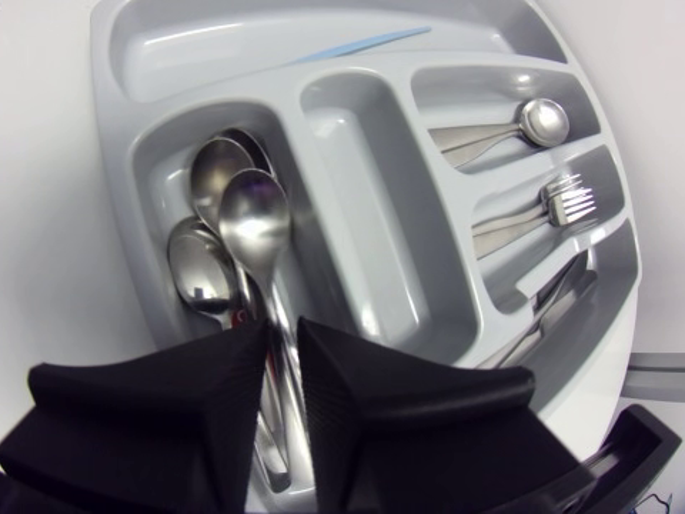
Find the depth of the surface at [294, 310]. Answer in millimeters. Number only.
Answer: 132
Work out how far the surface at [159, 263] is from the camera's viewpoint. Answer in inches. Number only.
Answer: 3.8
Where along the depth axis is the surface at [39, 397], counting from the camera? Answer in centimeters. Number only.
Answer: 3.2
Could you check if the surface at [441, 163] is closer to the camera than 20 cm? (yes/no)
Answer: Yes
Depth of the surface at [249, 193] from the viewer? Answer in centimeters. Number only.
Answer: 10.4
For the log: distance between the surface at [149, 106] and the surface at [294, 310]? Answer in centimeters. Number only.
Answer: 10.0
